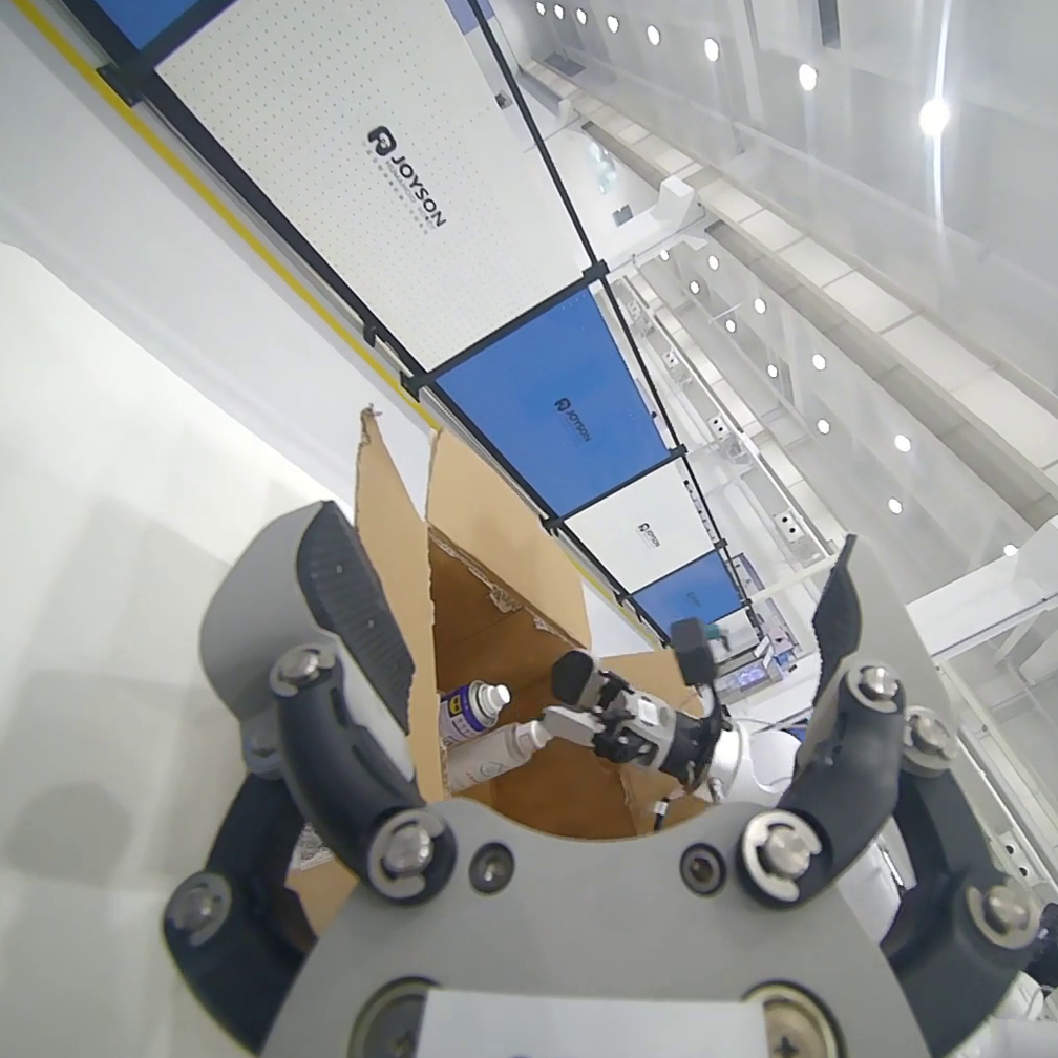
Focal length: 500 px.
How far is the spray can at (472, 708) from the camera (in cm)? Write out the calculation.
True size ~ 4.5 cm
Edge pixels: (463, 685), (482, 732)
Apparent size = sqrt((482 - 463)**2 + (732 - 685)**2) = 51 px
Depth = focal length * true size / apparent size = 500 * 4.5 / 51 = 44.1 cm
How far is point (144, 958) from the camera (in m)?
0.231
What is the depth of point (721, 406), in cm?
712.7
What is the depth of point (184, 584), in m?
0.354
